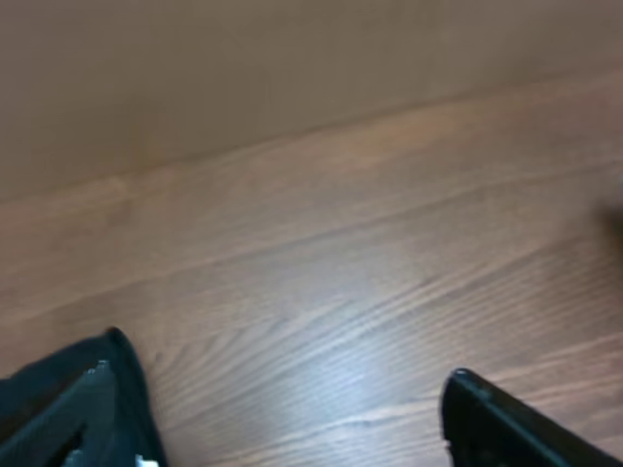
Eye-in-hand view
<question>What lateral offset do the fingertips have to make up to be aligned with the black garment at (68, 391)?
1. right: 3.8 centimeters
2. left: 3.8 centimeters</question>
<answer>2</answer>
